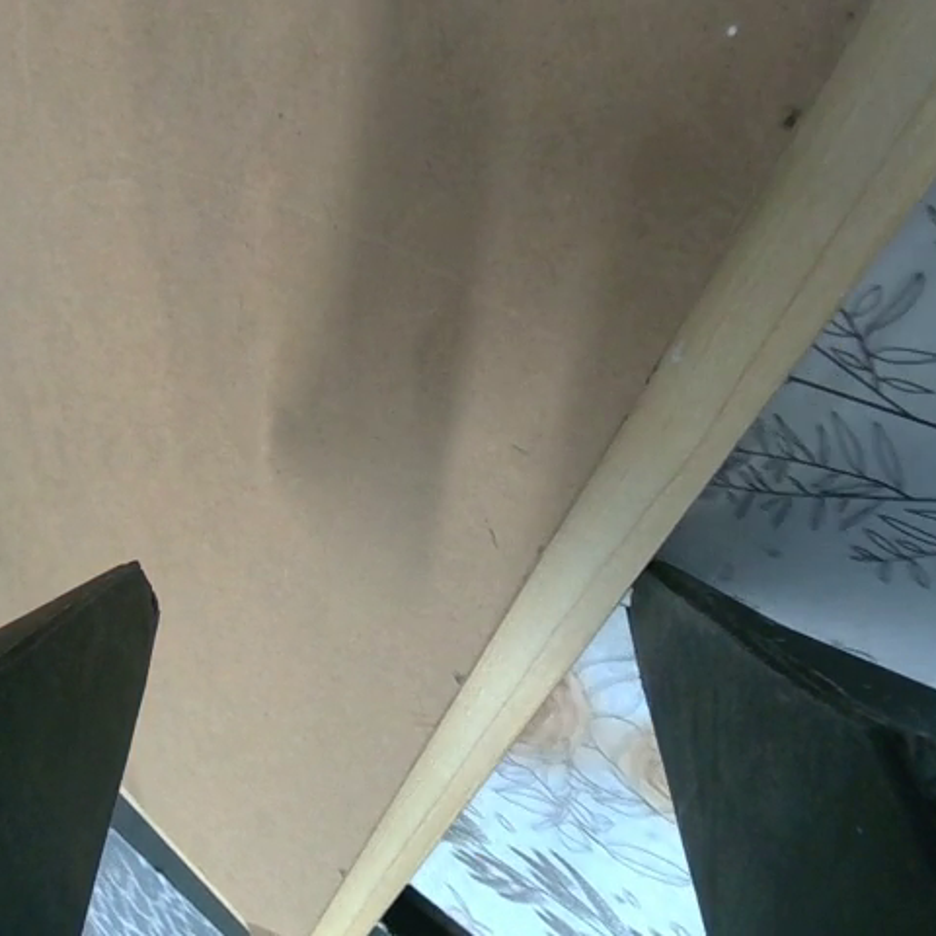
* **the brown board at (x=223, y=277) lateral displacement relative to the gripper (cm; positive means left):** 3.4
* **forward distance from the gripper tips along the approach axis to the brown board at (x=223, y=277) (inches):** 2.3
